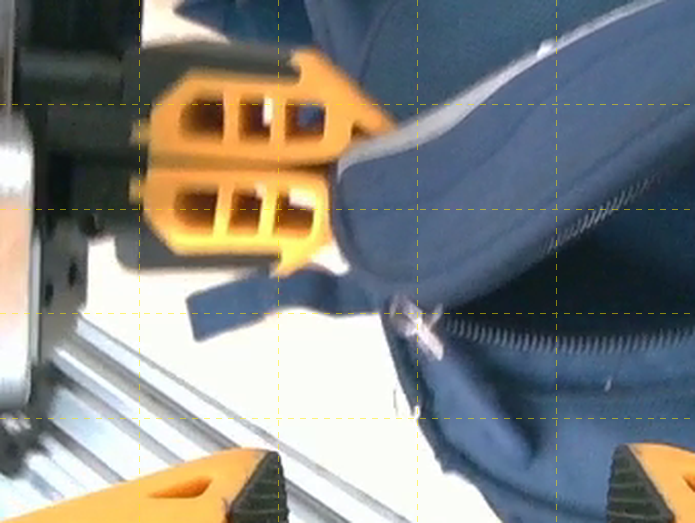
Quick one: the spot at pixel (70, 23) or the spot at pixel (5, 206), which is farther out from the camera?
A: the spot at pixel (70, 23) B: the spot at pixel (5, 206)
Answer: A
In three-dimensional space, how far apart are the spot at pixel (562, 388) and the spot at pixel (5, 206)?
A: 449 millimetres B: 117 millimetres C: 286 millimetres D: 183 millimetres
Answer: B
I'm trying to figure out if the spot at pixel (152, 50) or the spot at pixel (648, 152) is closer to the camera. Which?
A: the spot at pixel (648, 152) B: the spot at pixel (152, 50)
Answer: A
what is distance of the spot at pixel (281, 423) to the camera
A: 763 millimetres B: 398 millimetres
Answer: B
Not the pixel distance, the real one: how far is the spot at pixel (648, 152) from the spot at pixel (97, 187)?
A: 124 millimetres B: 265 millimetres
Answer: A
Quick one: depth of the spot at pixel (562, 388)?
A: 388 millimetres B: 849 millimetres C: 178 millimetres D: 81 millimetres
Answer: C
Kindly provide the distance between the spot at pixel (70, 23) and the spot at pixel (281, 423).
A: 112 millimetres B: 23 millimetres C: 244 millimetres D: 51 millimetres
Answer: C
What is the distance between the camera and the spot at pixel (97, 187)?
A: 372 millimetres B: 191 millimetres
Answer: B
